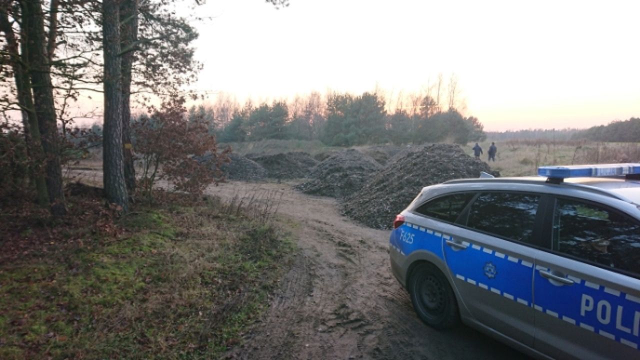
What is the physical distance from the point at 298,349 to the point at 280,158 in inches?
979

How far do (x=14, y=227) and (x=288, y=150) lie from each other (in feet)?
135

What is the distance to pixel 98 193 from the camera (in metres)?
7.95

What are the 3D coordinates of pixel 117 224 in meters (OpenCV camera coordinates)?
(-3.79, 0.84, 6.45)

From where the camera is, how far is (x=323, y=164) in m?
21.1

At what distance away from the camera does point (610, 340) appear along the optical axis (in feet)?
7.94

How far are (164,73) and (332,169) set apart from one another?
39.4 feet

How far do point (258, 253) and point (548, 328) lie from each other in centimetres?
479

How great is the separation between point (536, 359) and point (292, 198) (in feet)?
43.4

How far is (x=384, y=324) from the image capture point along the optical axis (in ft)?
13.8

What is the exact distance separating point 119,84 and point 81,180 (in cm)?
347

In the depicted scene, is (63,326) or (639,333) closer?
(639,333)

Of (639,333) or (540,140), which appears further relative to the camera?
(540,140)

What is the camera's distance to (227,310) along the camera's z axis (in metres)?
4.42

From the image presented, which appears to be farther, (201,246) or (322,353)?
(201,246)

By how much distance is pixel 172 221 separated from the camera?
300 inches

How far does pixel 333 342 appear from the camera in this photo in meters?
3.84

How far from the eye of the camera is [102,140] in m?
7.17

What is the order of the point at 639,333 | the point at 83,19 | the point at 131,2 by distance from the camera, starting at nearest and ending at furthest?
1. the point at 639,333
2. the point at 83,19
3. the point at 131,2

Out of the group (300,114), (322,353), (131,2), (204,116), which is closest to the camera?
(322,353)

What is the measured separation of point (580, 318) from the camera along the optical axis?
259 cm

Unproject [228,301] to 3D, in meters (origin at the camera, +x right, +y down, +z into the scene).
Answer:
(-1.23, 1.64, 4.66)

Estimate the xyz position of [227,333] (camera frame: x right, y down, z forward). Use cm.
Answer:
(-106, 176, 397)
